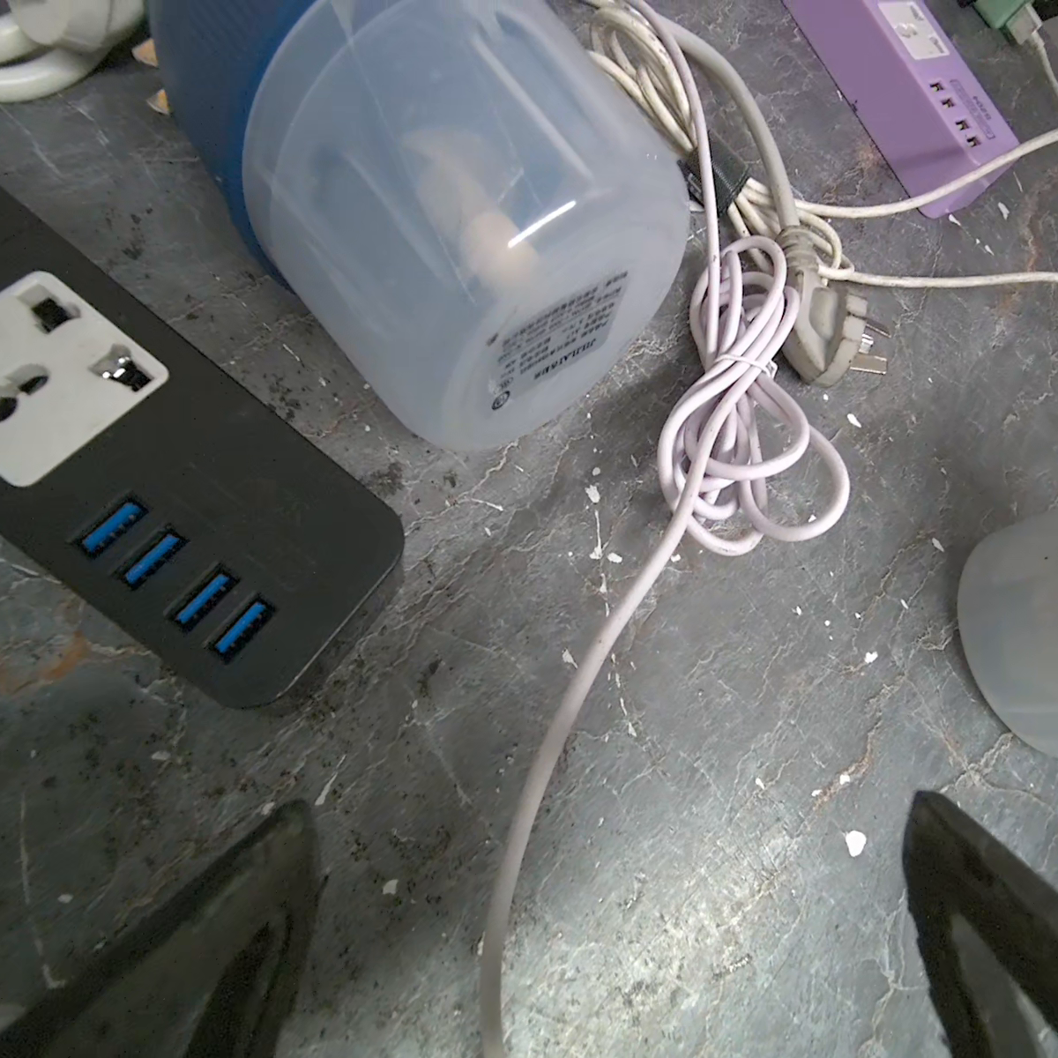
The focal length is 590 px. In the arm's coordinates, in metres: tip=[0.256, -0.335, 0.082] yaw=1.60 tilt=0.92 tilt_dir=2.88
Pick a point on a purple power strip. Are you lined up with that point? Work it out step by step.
Purple power strip: pixel (911, 90)
Going straight down, the gripper lands at: (524, 817)
Offset right in the picture ~ 0.166 m
Offset up in the picture ~ 0.293 m
Picture right, in the arm's axes = (cos(yaw), sin(yaw)) = (cos(1.60), sin(1.60)) = (-0.029, 1.000)
Picture up, in the arm's axes = (-sin(yaw), cos(yaw)) = (-1.000, -0.029)
Move = offset right * picture right + offset up * picture up = 0.166 * (-0.029, 1.000) + 0.293 * (-1.000, -0.029) = (-0.298, 0.158) m
New position = tip + move = (0.256, -0.335) + (-0.298, 0.158) = (-0.042, -0.177) m
Length of the move = sqrt((-0.298)**2 + 0.158**2) = 0.337 m
Lined up (within 0.02 m)? 0.337 >= 0.02, so no
